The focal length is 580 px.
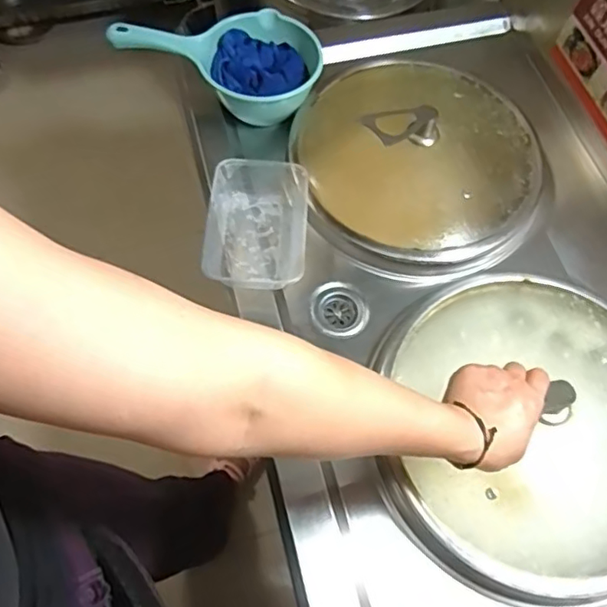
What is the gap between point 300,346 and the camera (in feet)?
1.113

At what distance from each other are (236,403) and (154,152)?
58.29 inches

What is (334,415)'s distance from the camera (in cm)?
33.9

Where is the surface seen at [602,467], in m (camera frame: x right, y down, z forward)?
(0.306, 0.166, 0.589)

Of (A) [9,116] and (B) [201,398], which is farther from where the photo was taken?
(A) [9,116]

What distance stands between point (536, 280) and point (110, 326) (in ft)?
1.763

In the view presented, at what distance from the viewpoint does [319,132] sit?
2.420ft

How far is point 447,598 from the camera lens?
1.881ft

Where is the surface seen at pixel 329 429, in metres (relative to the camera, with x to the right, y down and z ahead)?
(0.016, 0.073, 0.342)

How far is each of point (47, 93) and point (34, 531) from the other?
1569 mm

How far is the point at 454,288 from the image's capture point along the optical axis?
2.151 ft

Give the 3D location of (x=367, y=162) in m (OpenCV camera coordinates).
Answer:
(0.081, -0.177, 0.716)

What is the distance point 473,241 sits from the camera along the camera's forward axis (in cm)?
67.1

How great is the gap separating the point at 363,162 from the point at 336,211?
70mm

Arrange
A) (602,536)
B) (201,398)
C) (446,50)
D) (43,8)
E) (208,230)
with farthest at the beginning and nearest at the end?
(43,8)
(446,50)
(208,230)
(602,536)
(201,398)

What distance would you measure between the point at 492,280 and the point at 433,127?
7.93 inches

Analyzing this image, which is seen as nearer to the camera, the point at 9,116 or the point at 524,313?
the point at 524,313

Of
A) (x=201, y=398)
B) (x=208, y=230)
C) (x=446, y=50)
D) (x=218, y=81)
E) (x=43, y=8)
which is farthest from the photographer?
(x=43, y=8)

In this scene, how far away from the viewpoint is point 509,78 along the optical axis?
1.215m

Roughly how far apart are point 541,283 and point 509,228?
0.082 metres

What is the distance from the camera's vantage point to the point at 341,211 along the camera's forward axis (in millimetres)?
724

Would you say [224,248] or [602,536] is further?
[224,248]

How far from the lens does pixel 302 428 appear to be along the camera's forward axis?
33.4cm
